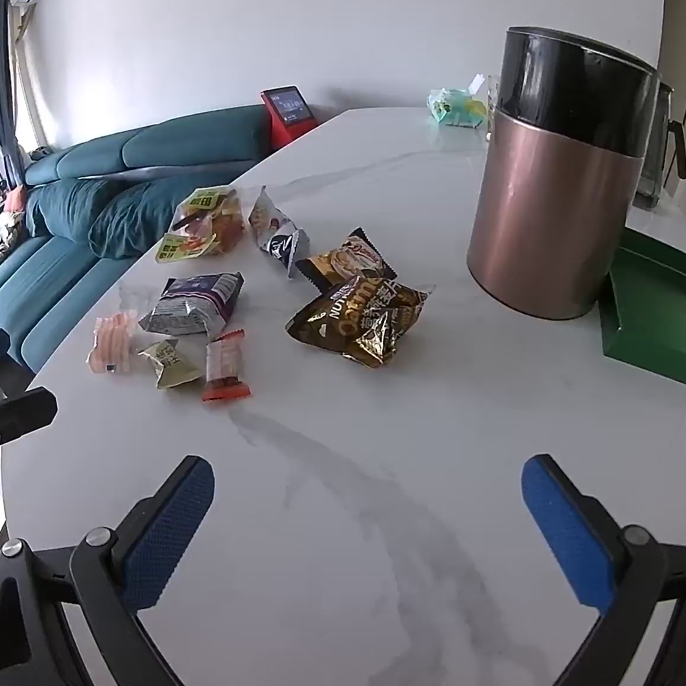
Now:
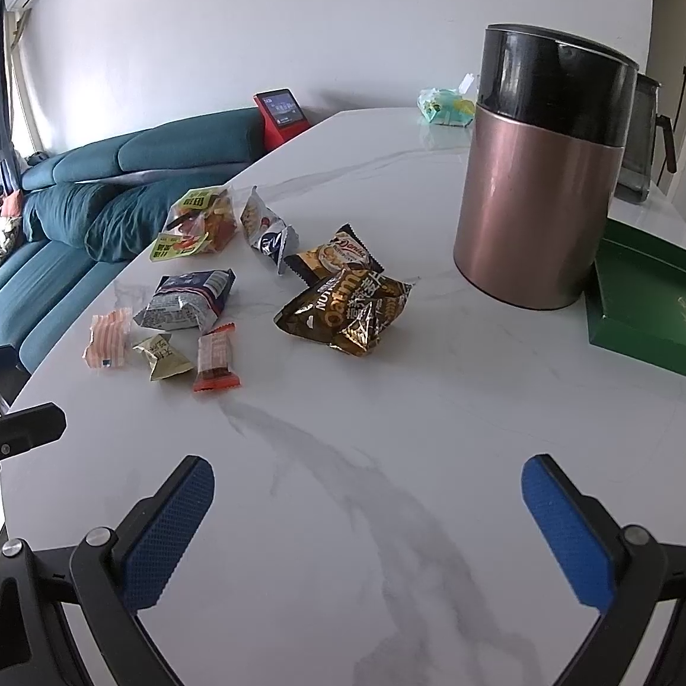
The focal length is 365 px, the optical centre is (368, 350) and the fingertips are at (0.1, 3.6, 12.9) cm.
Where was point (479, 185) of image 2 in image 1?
[496, 191]
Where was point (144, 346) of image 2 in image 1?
[150, 352]
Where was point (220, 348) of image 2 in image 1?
[230, 356]
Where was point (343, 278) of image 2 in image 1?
[357, 286]
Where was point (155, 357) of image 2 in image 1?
[162, 364]
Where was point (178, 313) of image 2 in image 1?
[186, 318]
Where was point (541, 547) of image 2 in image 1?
[542, 549]
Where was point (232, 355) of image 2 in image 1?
[242, 363]
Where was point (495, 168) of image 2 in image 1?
[514, 174]
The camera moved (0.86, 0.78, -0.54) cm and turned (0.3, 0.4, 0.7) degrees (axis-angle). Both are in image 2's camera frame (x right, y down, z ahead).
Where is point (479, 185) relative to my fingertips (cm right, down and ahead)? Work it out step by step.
Same point in image 1: (496, 191)
Lens distortion: too large to triangulate
Depth by eye ≈ 27.3 cm
Right of the camera ≈ 9.3 cm
Down from the camera ≈ -13.8 cm
Offset = (right, down, depth) − fingertips = (9.3, -13.8, 27.3) − (0.1, 3.6, 12.9) = (9.2, -17.4, 14.4) cm
Would closing now pinch that exact spot? no
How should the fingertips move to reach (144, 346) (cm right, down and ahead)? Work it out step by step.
Same point in image 1: (150, 352)
Lens distortion: too large to triangulate
Depth by eye ≈ 26.5 cm
Right of the camera ≈ -18.8 cm
Down from the camera ≈ -0.3 cm
Offset = (right, down, depth) − fingertips = (-18.8, -0.3, 26.5) − (0.1, 3.6, 12.9) = (-18.9, -3.9, 13.6) cm
Would closing now pinch that exact spot? no
